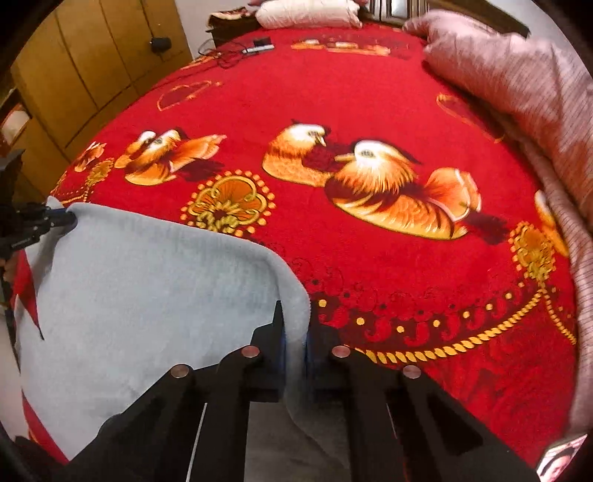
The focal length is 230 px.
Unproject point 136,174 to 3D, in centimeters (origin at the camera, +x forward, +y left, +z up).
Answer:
(22.5, 20.3, 9.5)

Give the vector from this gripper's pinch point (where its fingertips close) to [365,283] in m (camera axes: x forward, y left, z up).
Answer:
(0.008, -0.042, 0.015)

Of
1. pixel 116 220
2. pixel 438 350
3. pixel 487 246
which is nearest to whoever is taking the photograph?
pixel 438 350

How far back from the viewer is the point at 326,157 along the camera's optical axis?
0.194 m

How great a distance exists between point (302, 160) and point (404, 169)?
0.302 ft

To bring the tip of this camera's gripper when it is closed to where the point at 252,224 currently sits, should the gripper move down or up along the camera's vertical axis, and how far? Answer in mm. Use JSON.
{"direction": "up", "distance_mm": 54}

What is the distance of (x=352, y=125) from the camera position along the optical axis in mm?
218

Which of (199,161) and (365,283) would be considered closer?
(365,283)

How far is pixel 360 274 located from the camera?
0.461 ft

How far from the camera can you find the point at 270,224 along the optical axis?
0.165 m

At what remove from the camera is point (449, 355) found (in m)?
0.109

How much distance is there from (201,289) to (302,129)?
0.614 feet

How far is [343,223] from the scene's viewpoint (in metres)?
0.159

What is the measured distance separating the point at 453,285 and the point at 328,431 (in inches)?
4.78

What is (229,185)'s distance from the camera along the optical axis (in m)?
0.188

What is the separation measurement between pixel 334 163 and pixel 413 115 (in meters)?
0.157

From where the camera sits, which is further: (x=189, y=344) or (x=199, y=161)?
(x=199, y=161)

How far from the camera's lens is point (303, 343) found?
0.337 ft

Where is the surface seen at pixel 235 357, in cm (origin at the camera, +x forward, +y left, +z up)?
(7.5, 2.3, -4.0)

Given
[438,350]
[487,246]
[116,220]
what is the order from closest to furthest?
[438,350], [487,246], [116,220]

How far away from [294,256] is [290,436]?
11.5cm

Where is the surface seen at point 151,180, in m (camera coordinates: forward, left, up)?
(0.212, 0.166, 0.078)

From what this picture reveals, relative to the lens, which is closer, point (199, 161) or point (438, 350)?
point (438, 350)

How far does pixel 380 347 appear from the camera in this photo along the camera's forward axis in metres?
0.119

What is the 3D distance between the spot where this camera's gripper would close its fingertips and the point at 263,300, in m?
0.023

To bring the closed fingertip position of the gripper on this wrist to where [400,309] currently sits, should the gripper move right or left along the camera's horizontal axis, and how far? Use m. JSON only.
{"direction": "right", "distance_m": 0.062}

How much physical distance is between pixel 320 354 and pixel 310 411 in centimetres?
5.0
